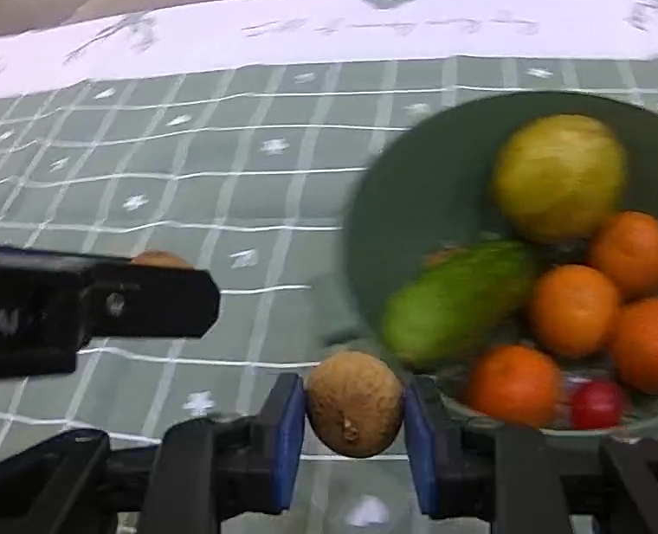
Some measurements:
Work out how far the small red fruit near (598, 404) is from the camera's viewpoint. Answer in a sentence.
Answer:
That's 26.5 centimeters.
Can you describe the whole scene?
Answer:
A black gripper with blue pads holds a rough brown round fruit over a table covered with a grey-green checked cloth. To the right, a dark green bowl holds several orange fruits, a large yellow-green fruit, a long green item and a small red one. A white strip with faint markings runs along the top.
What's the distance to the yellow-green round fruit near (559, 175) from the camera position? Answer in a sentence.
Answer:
The yellow-green round fruit near (559, 175) sits about 28.7 centimeters away.
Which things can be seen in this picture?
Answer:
A robot gripper, a brown round fruit, a green bowl with orange, yellow-green, green and red produce, and a checked cloth are in view.
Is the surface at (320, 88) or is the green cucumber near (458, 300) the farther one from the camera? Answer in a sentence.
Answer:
The more distant is the surface at (320, 88).
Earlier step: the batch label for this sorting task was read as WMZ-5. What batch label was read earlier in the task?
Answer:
WMZ-5
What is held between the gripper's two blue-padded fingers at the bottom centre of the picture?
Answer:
A round, rough brown fruit
